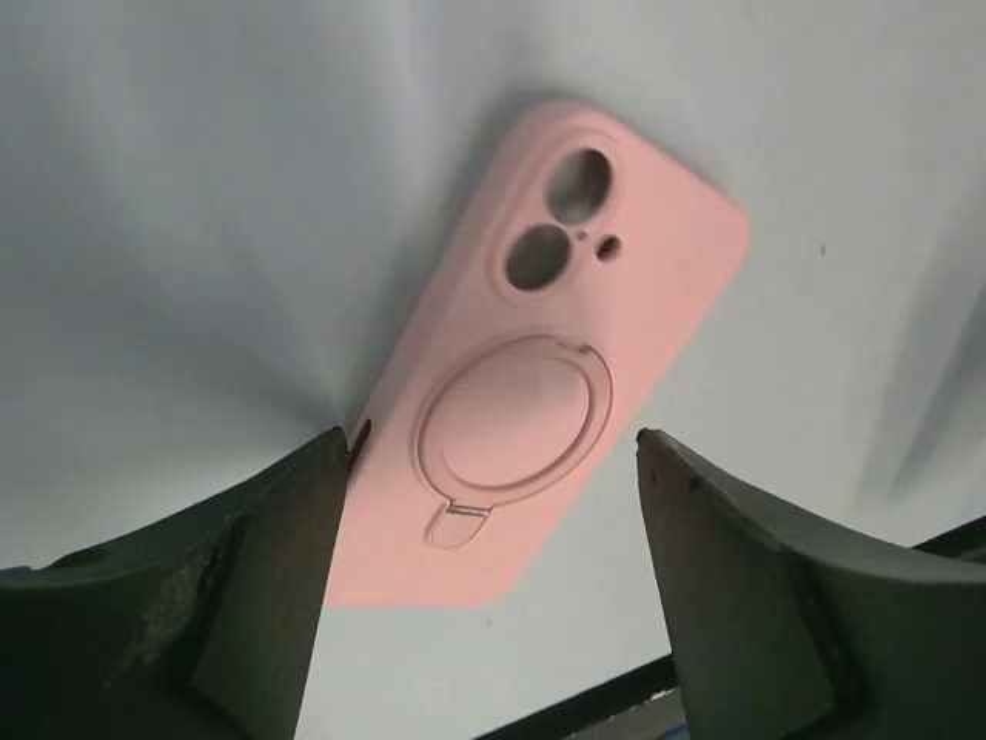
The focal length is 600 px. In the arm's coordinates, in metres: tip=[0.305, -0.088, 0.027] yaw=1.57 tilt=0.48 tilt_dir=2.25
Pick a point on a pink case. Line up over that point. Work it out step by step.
Pink case: at (509, 389)
Going straight down, the gripper lands at: (479, 427)
Gap right in the picture ~ 0.008 m
Gap up in the picture ~ 0.010 m
Picture right, in the arm's axes = (cos(yaw), sin(yaw)) = (cos(1.57), sin(1.57)) = (0.001, 1.000)
Picture up, in the arm's axes = (-sin(yaw), cos(yaw)) = (-1.000, 0.001)
Move = gap right * picture right + gap up * picture up = 0.008 * (0.001, 1.000) + 0.010 * (-1.000, 0.001) = (-0.010, 0.008) m
Goal = tip + move = (0.305, -0.088) + (-0.010, 0.008) = (0.295, -0.080) m
Distance to move = sqrt((-0.010)**2 + 0.008**2) = 0.013 m
Lined up to begin with (within 0.02 m)? 0.013 < 0.02, so yes
